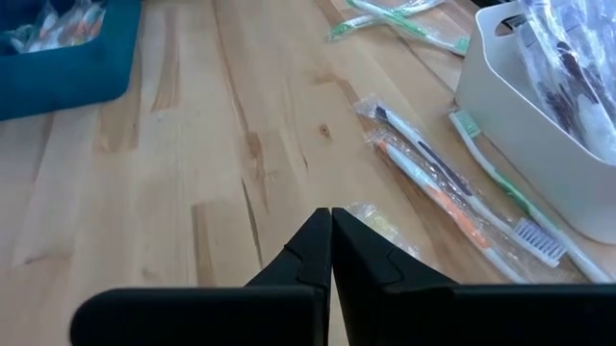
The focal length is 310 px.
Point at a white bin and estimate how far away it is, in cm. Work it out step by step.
Location: (565, 172)
Edge pixels: (474, 29), (599, 240)
Span in pixels = √((599 - 474)² + (240 - 29)²) = 245 px
Real span ≈ 17.9 cm
Depth = focal length × real span / span in pixels = 310 × 17.9 / 245 = 22.6 cm
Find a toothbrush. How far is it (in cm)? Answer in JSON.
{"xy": [467, 128], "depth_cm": 27.2}
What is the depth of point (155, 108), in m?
0.325
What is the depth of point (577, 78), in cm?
22.0
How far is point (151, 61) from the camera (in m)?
0.378
